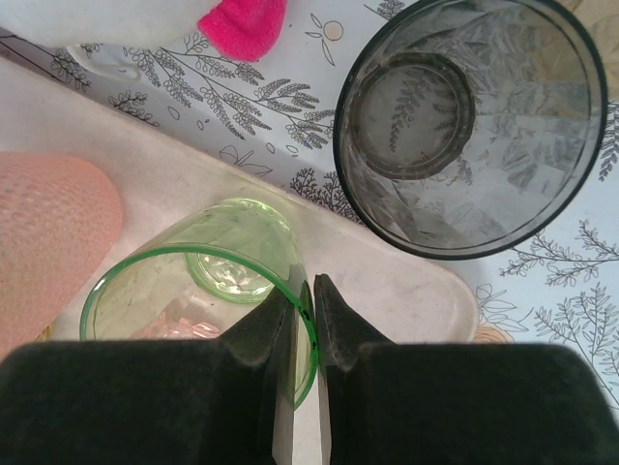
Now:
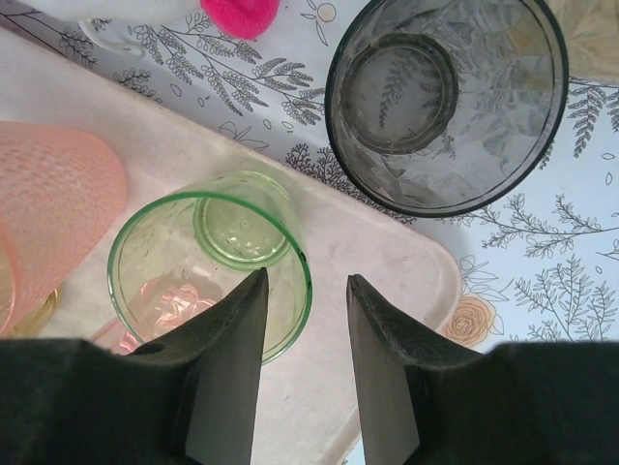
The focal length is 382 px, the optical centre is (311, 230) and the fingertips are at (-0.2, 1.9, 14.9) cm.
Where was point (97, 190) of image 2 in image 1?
[88, 223]
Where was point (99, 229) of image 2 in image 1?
[90, 263]
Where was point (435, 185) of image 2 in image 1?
[452, 216]
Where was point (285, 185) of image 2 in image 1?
[288, 214]
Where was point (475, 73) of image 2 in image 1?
[493, 93]
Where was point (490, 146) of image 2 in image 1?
[512, 175]
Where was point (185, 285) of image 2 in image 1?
[181, 319]
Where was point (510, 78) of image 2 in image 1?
[534, 103]
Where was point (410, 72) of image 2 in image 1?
[423, 92]
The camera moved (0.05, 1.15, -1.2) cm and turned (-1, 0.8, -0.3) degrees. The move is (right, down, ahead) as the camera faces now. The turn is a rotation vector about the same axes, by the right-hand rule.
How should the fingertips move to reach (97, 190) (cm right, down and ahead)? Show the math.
In image 1: (88, 223)
Lens distortion: small
With the camera's turn undone = (88, 223) rotated by (1, -0.8, 0.3) degrees = (81, 215)
Parallax in y = 215 − 190 = 25 px
Pixels from centre = 215 − 230 = -15 px
Depth = (focal length × move down − pixels from centre × move ahead) / parallax = (382 × 1.15 − (-15) × (-1.2)) / 25 = (439.3 − 18) / 25 = 421.3 / 25 = 16.9 cm
Right of the camera = (x − centre x) × depth / focal length = (97 − 311) × 16.9 / 382 = -9.5 cm
Down from the camera = (y − centre y) × depth / focal length = (190 − 230) × 16.9 / 382 = -1.8 cm
Offset = (right, down, depth) − fingertips = (-9.5, -1.8, 16.9) − (-0.2, 1.9, 14.9) = (-9.3, -3.7, 2.0) cm
Would the fingertips close on that exact spot? no
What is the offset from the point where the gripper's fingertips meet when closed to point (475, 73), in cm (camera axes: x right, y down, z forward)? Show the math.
In image 1: (493, 93)
Lens distortion: small, but the parallax is too slight for a reliable depth
Estimated depth ≈ 17.2 cm
Right of the camera ≈ 7.5 cm
Down from the camera ≈ -7.2 cm
Offset = (right, down, depth) − fingertips = (7.5, -7.2, 17.2) − (-0.2, 1.9, 14.9) = (7.7, -9.1, 2.3) cm
Would the fingertips close on that exact spot? no
